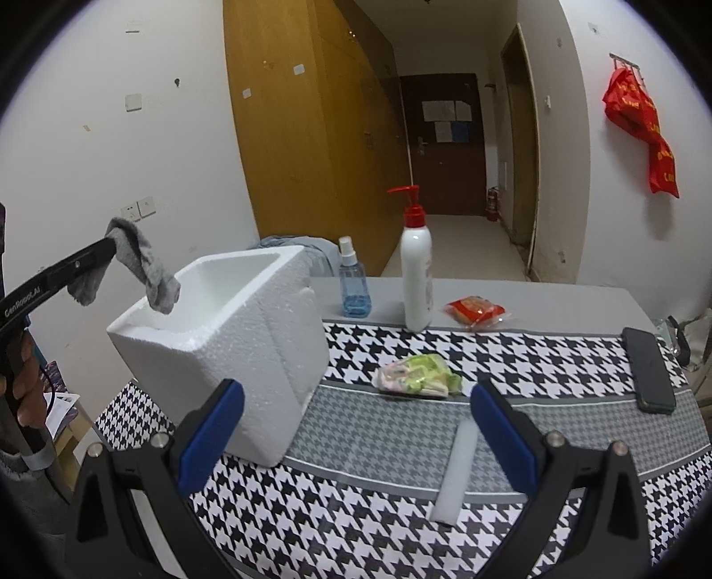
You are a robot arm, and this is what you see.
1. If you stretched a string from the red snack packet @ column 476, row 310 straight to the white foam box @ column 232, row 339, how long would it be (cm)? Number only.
32.7
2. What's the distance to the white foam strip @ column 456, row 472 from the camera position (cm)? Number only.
19.3
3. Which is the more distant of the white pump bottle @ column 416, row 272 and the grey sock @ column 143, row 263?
white pump bottle
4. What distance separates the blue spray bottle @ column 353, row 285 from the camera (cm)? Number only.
42.0
